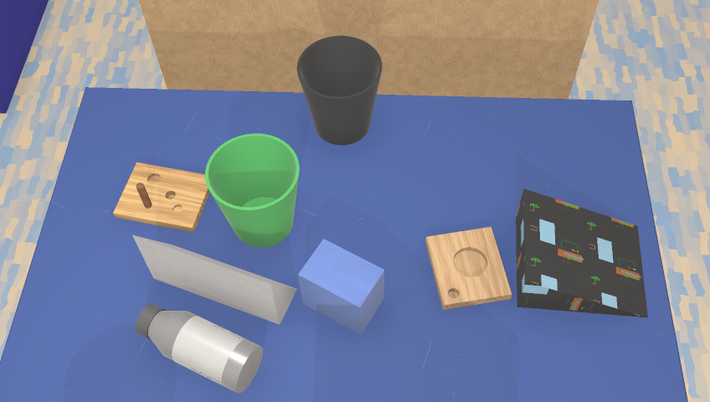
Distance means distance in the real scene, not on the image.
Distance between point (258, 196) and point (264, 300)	14 centimeters
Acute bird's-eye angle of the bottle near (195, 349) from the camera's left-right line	27°
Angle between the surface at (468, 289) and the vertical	90°
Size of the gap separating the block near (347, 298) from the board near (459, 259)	5 centimeters
